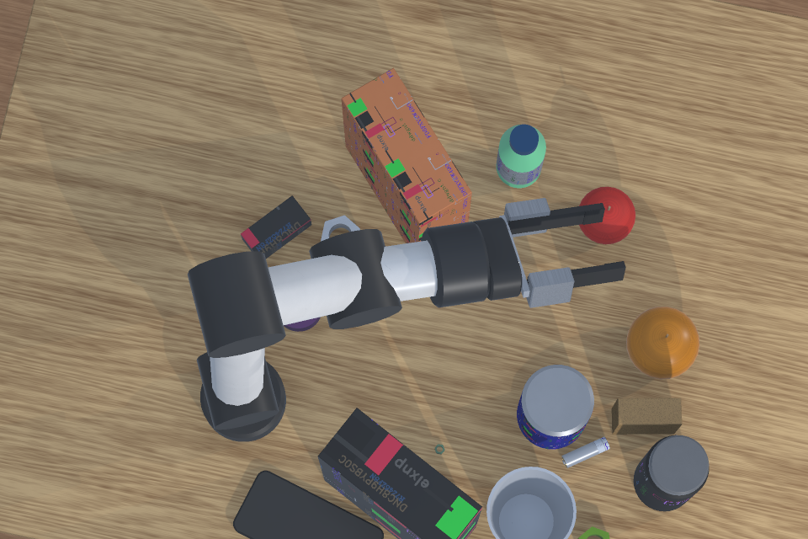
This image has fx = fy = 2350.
Operator: How far is it from the box near [277, 227] over to the cup near [531, 505]?
Robot: 1.3 feet
Operator: How far is it from the spot at [120, 94] over to the bottle near [520, 156]?
Robot: 1.5 feet
Operator: How far is it from the spot at [449, 309] over to the spot at [550, 299]?
Robot: 1.3 feet
Operator: How far is it from the spot at [83, 448] over to the spot at [542, 161]?
Robot: 1.9 feet
Operator: How far is it from the spot at [8, 361] over to the spot at [216, 196]?
Robot: 0.9 feet
Operator: please estimate depth for the box near [277, 227]
Robot: 8.2 feet
